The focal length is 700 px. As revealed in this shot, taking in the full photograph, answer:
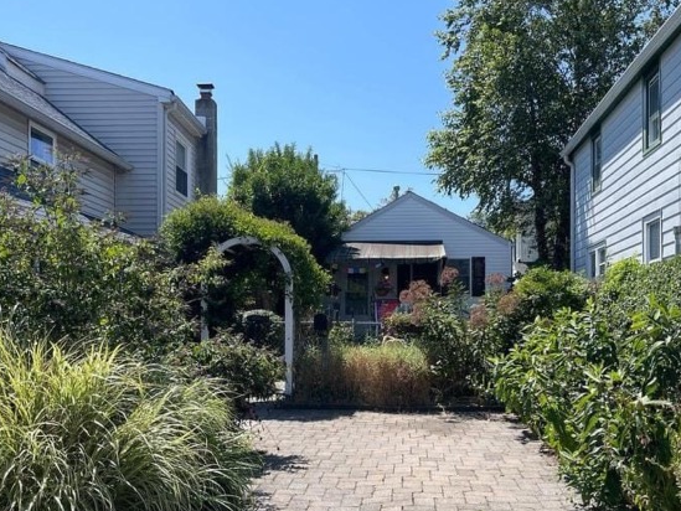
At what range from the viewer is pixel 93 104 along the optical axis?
17.8 m

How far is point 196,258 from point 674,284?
23.2ft

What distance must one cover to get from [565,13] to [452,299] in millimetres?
15363

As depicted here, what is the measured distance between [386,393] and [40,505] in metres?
7.13

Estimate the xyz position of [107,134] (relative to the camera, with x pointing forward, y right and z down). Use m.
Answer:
(17.70, -5.73, -2.95)

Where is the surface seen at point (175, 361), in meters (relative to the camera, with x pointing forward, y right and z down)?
(6.28, -1.48, 0.96)

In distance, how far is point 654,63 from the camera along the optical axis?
1157 cm

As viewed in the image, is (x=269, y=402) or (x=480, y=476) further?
(x=269, y=402)

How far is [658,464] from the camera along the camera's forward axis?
4.28m

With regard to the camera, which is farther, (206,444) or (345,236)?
(345,236)

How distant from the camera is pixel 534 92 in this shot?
72.3ft

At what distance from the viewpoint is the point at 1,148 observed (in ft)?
42.2

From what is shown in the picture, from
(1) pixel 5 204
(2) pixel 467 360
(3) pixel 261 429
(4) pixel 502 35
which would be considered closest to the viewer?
(1) pixel 5 204

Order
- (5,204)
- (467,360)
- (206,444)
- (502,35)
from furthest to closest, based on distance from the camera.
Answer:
(502,35) > (467,360) > (5,204) > (206,444)

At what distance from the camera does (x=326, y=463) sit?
6.86 meters

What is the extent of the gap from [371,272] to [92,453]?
20.4 m

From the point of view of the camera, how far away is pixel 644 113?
12.1 metres

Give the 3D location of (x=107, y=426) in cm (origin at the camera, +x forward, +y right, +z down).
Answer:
(450, -150, 110)

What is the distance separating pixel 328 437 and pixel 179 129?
1280 centimetres

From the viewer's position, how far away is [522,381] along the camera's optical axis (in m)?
7.56

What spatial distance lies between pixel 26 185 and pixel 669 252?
9.01 meters

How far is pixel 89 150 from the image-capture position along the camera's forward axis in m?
15.8

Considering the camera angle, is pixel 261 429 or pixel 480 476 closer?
pixel 480 476
